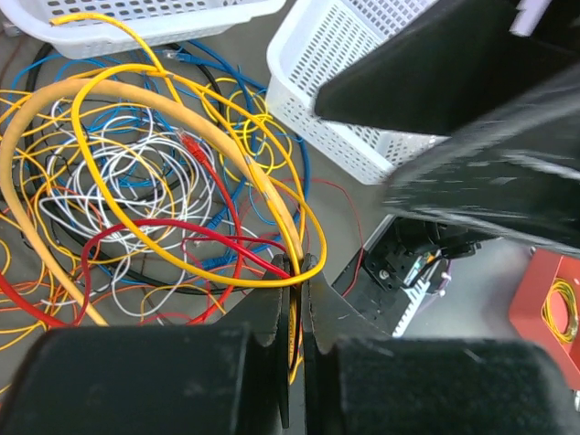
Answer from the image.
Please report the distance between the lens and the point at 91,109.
0.375 metres
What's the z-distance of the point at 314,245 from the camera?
0.472 metres
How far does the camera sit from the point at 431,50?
0.142 metres
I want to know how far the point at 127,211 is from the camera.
0.366 metres
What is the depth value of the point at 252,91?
0.480 metres
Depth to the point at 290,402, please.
0.402 metres
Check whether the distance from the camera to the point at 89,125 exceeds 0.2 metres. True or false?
True
